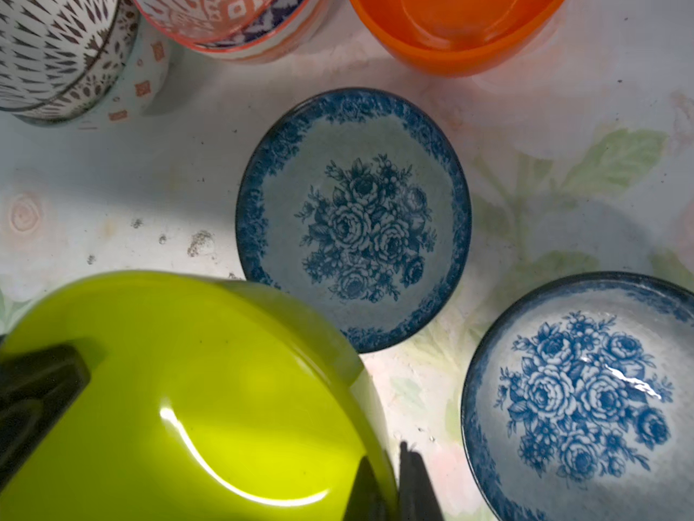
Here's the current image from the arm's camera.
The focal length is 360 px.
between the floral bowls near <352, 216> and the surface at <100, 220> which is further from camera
the surface at <100, 220>
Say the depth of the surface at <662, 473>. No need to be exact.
around 16 centimetres
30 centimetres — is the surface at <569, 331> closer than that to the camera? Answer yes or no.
yes
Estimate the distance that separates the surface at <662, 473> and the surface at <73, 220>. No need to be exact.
around 40 centimetres
